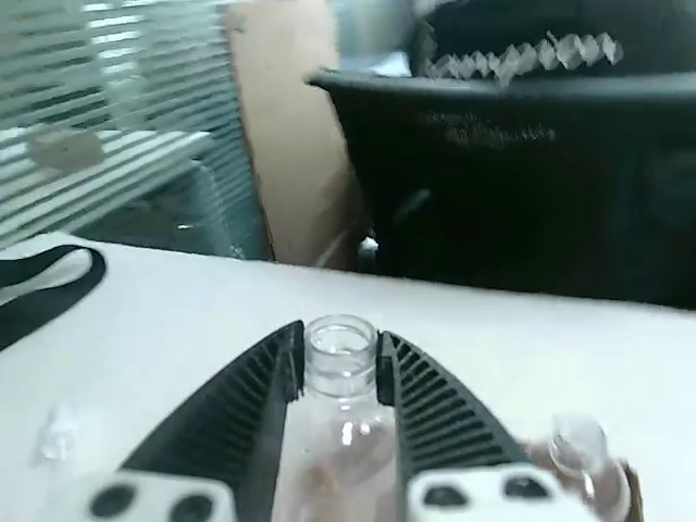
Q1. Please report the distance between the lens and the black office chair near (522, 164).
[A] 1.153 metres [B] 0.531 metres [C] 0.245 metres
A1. [B] 0.531 metres

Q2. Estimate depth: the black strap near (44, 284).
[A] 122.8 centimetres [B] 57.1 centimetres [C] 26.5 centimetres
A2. [B] 57.1 centimetres

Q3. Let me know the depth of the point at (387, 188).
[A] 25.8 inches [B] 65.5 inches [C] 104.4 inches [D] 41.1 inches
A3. [A] 25.8 inches

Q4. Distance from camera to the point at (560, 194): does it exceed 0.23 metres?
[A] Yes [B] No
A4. [A] Yes

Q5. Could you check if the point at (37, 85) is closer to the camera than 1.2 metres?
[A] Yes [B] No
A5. [A] Yes

